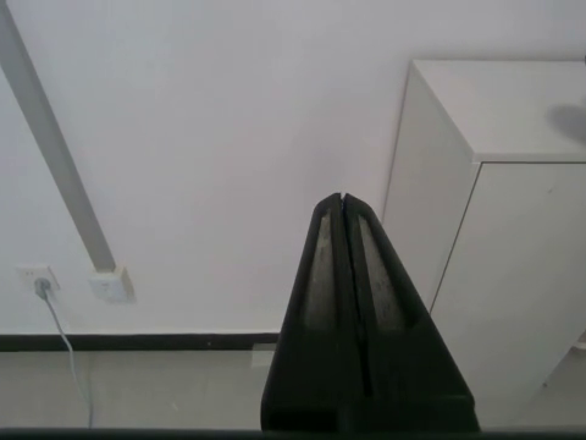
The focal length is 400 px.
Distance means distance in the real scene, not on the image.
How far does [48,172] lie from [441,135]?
549 millimetres

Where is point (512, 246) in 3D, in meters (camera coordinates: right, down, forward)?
(0.203, 0.024, 0.361)

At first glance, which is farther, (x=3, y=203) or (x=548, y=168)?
(x=3, y=203)

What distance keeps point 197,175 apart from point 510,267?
43.2 centimetres

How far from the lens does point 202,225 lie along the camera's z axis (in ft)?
2.182

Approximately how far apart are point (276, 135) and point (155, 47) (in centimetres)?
18.2

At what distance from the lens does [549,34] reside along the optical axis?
47.5 cm

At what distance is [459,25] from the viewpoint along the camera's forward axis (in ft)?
1.536

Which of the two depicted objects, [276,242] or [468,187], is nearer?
[468,187]

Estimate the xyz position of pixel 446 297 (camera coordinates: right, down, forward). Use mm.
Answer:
(159, 80, 407)

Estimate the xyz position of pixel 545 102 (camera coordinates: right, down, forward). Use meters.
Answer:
(0.244, -0.114, 0.376)

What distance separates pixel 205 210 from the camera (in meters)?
0.644

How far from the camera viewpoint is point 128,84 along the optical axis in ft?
1.692

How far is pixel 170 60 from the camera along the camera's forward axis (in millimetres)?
497

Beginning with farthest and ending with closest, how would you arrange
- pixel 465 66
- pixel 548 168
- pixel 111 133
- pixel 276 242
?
pixel 276 242 > pixel 111 133 > pixel 465 66 > pixel 548 168

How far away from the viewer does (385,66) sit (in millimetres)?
498

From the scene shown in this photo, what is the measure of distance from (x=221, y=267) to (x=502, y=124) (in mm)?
525

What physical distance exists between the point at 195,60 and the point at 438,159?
314 mm

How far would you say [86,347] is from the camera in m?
0.883

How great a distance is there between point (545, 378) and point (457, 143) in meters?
0.417

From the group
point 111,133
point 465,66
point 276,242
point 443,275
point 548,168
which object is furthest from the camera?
point 276,242

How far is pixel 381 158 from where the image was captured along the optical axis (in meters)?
0.580

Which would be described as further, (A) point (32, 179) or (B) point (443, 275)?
(A) point (32, 179)
